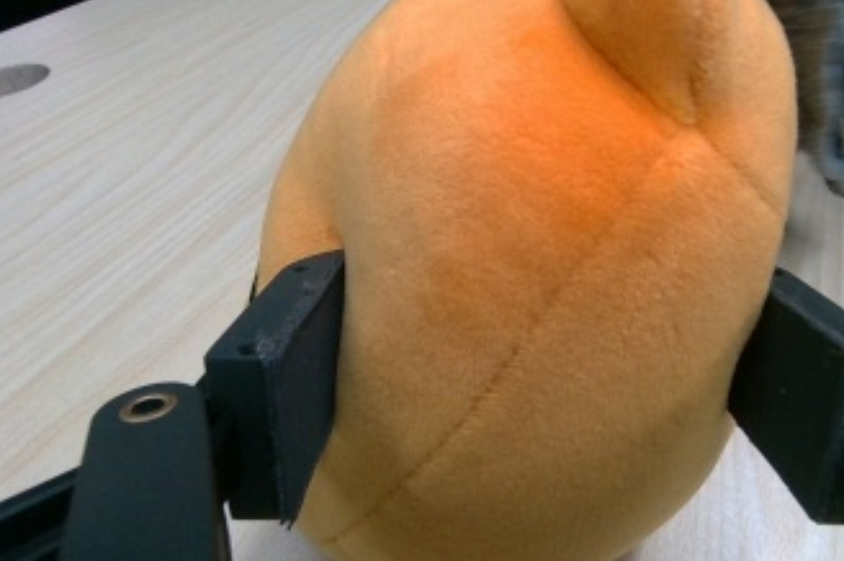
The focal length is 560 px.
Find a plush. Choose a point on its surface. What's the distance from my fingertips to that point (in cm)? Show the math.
Where the fingertips would meet: at (526, 289), depth ≈ 11.4 cm
Plush: at (536, 168), depth ≈ 6.7 cm
Ahead = object depth - fingertip depth = 6.7 - 11.4 = -4.7 cm
Right of the fingertips ≈ -0.3 cm
Down from the fingertips ≈ -1.8 cm
Straight-line distance = √(ahead² + right² + down²) = √((-4.7)² + (-0.3)² + (-1.8)²) = 5.0 cm
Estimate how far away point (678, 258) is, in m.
0.068
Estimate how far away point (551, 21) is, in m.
0.070
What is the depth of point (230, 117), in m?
0.299
